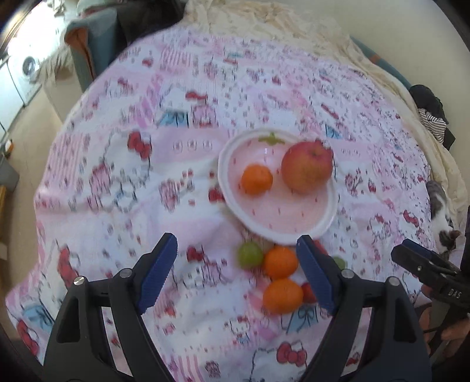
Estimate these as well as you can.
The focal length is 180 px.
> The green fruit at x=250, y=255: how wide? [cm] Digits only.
2.9
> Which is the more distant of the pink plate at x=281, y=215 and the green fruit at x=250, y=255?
pink plate
